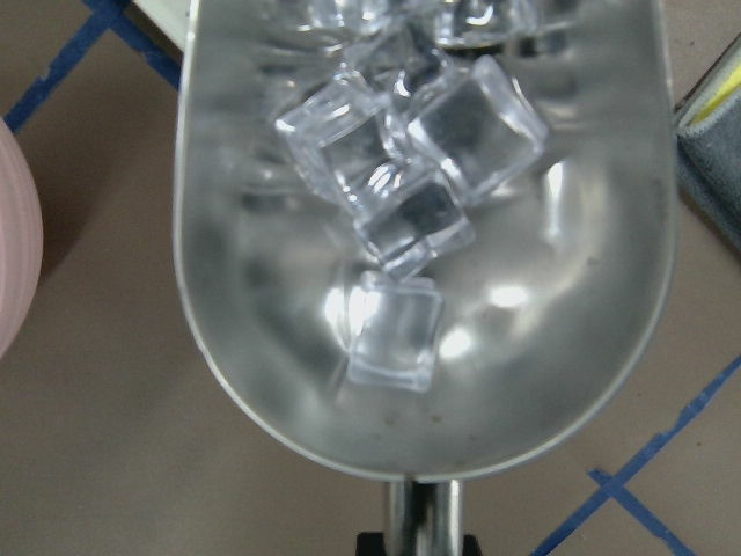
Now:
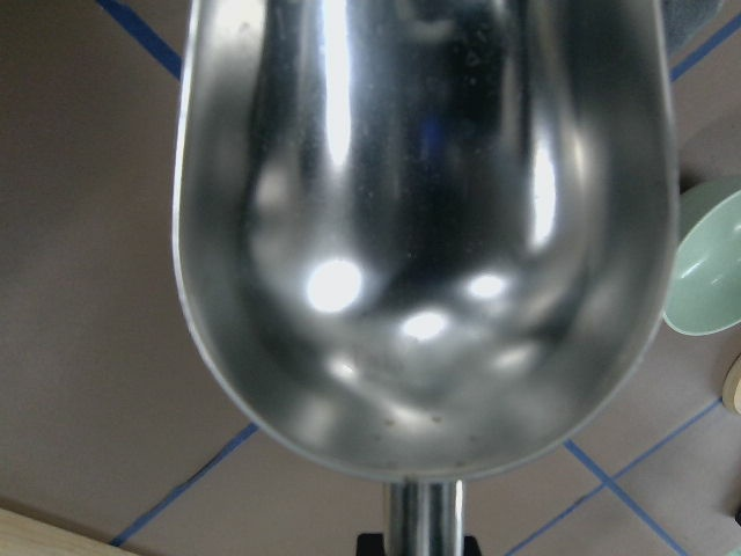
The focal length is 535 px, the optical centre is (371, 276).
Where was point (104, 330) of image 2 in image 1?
[268, 527]
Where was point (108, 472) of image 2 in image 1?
out of view
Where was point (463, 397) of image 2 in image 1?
moved
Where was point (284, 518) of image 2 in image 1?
out of view
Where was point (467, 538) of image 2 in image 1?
on the gripper
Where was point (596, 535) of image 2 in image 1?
out of view
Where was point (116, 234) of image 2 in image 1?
hidden
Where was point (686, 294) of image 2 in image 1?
out of view
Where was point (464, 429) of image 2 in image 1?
moved
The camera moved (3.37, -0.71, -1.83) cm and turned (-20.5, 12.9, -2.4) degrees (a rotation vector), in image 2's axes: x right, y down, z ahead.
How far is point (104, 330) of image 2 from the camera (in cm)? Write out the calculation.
Match in image 1: (268, 527)
Lens distortion: small
Without the rotation = (268, 527) rotated by (20.5, -12.9, 2.4) degrees = (144, 321)
Shift in x = 144 - 104 = 40 px
Pixels from centre = 144 - 371 = -227 px
Depth = (focal length * move right - pixels from centre * move ahead) / shift = (535 * 3.37 - (-227) * (-1.83)) / 40 = (1802.95 - 415.41) / 40 = 1387.54 / 40 = 34.7 cm
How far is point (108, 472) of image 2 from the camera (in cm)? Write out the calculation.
Match in image 1: out of view, so can't triangulate
Depth: about 41.5 cm
